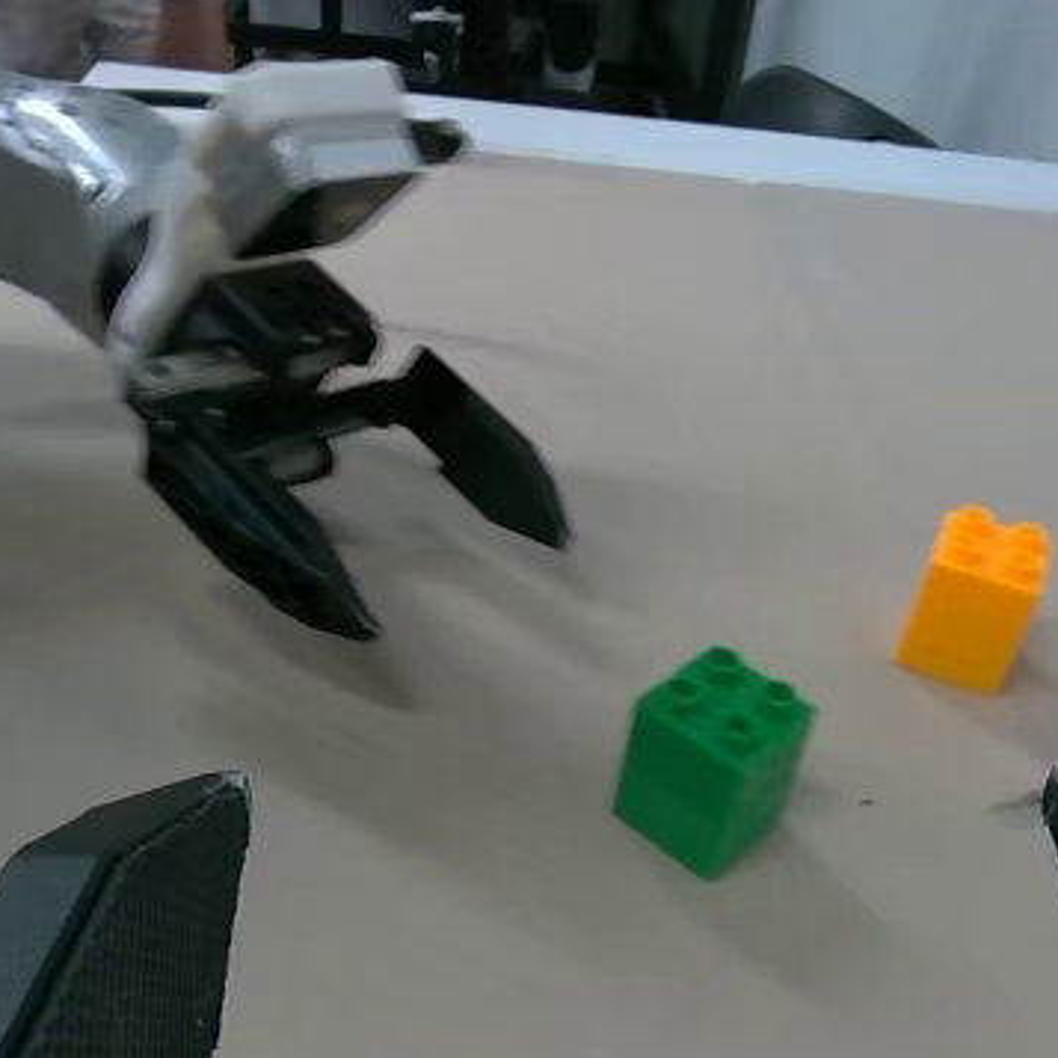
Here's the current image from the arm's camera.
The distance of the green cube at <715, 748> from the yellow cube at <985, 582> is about 109 mm.
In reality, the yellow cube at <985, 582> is 29 mm wide.
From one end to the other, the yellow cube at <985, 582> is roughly 45 mm.
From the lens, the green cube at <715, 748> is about 250 mm away.
